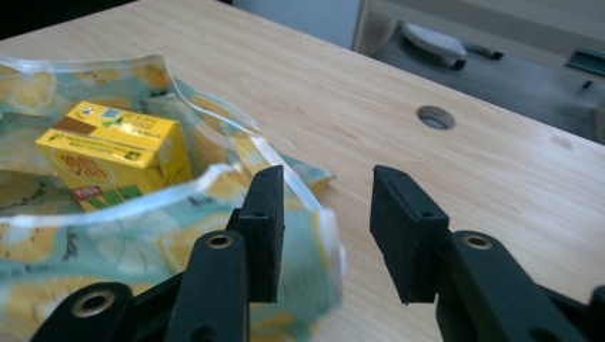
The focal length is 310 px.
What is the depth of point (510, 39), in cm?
116.5
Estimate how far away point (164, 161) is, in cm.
17.9
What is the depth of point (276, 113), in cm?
36.9
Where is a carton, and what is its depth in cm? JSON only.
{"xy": [114, 150], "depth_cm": 16.4}
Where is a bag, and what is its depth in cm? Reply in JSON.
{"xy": [70, 248], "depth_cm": 13.3}
